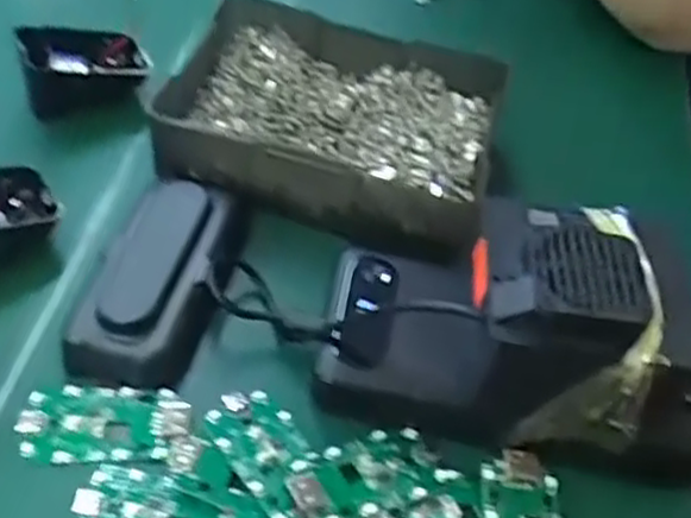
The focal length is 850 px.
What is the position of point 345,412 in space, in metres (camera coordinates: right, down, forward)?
(0.000, 0.062, 0.346)

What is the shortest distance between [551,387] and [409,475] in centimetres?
6.3

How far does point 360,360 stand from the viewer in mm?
350

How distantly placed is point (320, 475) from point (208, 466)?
0.042 meters

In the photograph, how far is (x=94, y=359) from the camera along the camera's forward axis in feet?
1.113

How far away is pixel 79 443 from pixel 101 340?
0.040 metres

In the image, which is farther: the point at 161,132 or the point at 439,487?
the point at 161,132

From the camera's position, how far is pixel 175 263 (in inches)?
13.94

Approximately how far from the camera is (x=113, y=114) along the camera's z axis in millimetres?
466

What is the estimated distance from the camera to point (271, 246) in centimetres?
41.8

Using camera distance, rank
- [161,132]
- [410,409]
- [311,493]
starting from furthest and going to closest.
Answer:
1. [161,132]
2. [410,409]
3. [311,493]

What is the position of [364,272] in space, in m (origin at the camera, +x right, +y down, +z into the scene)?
(0.008, 0.006, 0.364)

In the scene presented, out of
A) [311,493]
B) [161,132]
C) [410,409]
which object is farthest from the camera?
[161,132]

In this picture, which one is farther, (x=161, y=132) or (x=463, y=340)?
(x=161, y=132)

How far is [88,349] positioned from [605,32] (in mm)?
422

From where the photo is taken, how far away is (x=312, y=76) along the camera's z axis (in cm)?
45.6

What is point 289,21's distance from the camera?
0.454 m

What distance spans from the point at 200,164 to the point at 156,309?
0.298ft

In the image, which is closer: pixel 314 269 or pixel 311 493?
pixel 311 493

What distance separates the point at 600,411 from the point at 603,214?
0.254 feet

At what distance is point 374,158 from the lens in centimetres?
41.1

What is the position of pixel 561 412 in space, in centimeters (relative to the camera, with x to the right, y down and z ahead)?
(7.9, 5.7, 32.1)

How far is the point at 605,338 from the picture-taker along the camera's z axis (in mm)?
293
